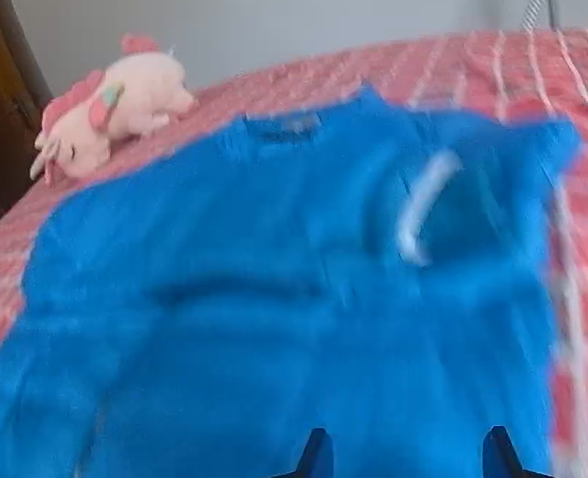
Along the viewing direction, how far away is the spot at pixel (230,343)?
around 23.7 centimeters
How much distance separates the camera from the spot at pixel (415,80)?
around 52.7 centimeters
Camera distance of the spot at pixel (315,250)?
around 26.6 centimeters
